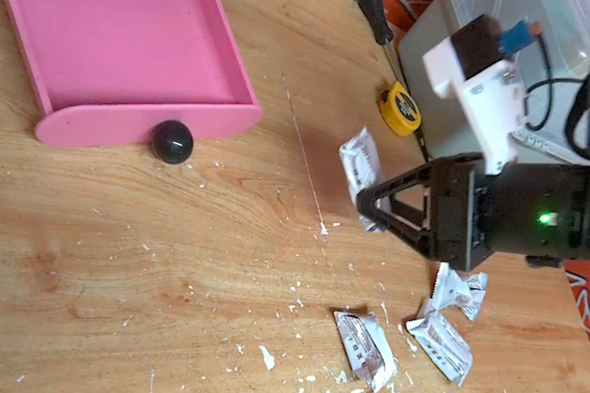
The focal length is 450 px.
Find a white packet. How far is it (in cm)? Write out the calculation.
Location: (374, 364)
Edge pixels: (352, 314), (383, 388)
Apparent size = sqrt((383 - 352)^2 + (388 - 314)^2) = 80 px
Physical size ≈ 6.6 cm
Depth = focal length * physical size / apparent size = 450 * 6.6 / 80 = 37.1 cm
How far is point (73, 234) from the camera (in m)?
0.293
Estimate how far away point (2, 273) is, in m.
0.262
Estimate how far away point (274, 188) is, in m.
0.417
